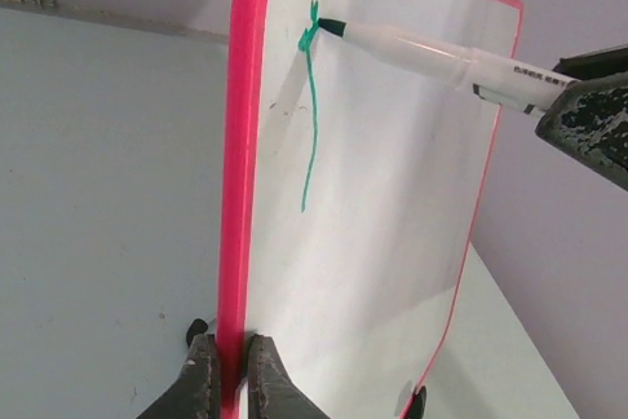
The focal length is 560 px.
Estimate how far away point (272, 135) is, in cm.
13.3
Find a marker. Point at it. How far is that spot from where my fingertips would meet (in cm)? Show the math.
Where the fingertips would meet: pixel (239, 350), depth ≈ 14.9 cm
Marker: pixel (517, 84), depth ≈ 12.8 cm
Ahead = object depth - fingertip depth = 12.8 - 14.9 = -2.1 cm
Right of the fingertips ≈ 6.5 cm
Down from the fingertips ≈ -6.4 cm
Total distance = √(ahead² + right² + down²) = √((-2.1)² + 6.5² + (-6.4)²) = 9.4 cm
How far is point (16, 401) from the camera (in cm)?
27.1
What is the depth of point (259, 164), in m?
0.13
